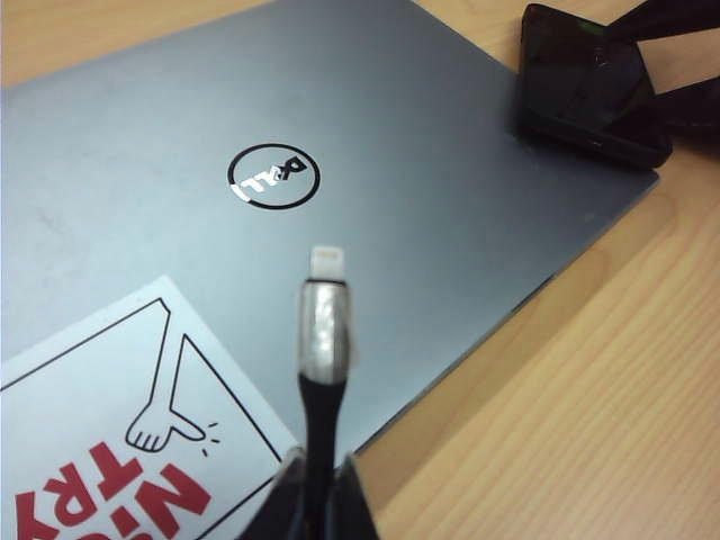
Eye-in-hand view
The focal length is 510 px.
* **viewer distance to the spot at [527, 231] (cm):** 23.0
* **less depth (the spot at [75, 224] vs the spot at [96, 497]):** spot at [96, 497]
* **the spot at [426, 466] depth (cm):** 18.5
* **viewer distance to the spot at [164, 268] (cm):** 19.3
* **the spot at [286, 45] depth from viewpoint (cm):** 28.3
